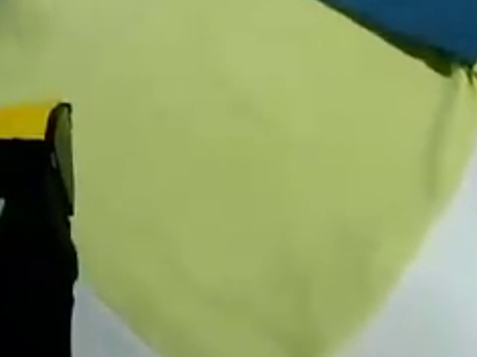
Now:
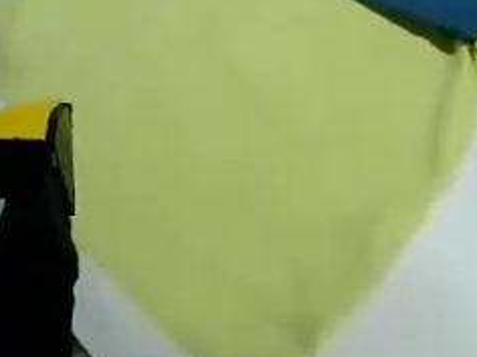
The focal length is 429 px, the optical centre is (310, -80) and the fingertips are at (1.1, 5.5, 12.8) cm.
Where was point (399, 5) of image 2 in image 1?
[393, 22]
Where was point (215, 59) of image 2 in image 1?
[207, 74]
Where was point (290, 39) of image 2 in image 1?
[283, 56]
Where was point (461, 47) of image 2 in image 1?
[458, 70]
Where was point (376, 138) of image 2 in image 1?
[373, 161]
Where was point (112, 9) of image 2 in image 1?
[101, 16]
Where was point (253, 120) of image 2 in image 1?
[247, 139]
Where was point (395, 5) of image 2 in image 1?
[389, 22]
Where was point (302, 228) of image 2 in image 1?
[299, 250]
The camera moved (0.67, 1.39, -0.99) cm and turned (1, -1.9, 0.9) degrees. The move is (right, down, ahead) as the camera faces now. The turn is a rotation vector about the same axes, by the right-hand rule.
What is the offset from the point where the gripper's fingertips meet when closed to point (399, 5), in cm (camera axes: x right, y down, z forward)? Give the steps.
Same point in image 1: (393, 22)
Lens distortion: small
Without the rotation = (393, 22) rotated by (-1, 1.9, -0.9) degrees = (410, 29)
Parallax in y = 29 - 5 = 24 px
Pixels from centre = 29 - (-80) = 109 px
Depth = (focal length * move down - pixels from centre * move ahead) / parallax = (429 * 1.39 - 109 * (-0.99)) / 24 = (596.31 - (-107.91)) / 24 = 704.22 / 24 = 29.3 cm
Right of the camera: about 6.2 cm
Down from the camera: about 6.0 cm
From the fingertips = (right, down, depth) - fingertips = (6.2, 6.0, 29.3) - (1.1, 5.5, 12.8) = (5.1, 0.5, 16.5) cm
Between the fingers? no
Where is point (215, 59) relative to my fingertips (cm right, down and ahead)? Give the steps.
Same point in image 1: (207, 74)
Lens distortion: too large to triangulate
Depth: about 25.9 cm
Right of the camera: about -6.1 cm
Down from the camera: about 8.9 cm
From the fingertips = (right, down, depth) - fingertips = (-6.1, 8.9, 25.9) - (1.1, 5.5, 12.8) = (-7.2, 3.4, 13.1) cm
Between the fingers? no
